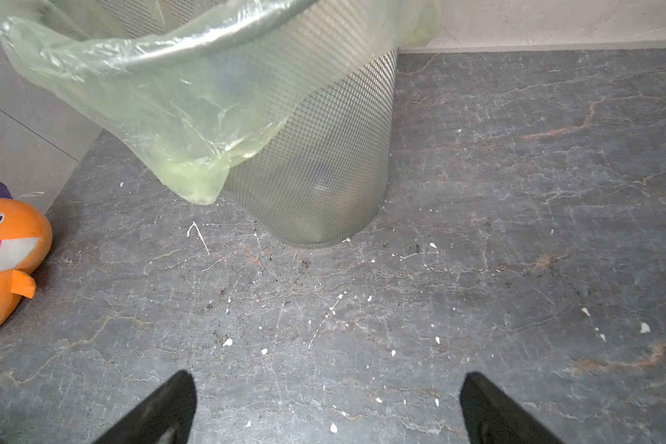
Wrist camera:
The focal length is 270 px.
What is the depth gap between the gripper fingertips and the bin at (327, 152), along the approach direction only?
15.4 cm.

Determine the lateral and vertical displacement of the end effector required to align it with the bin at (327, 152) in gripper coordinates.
0.6 cm left / 4.1 cm up.

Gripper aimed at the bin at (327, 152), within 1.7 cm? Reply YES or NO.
NO.

